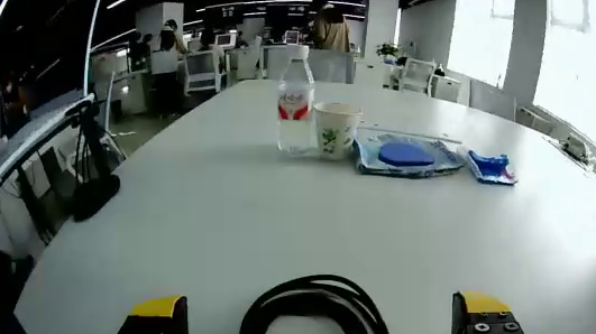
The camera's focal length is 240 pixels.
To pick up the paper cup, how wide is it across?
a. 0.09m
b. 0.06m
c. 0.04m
b.
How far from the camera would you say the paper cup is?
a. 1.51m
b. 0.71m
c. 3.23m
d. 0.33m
d.
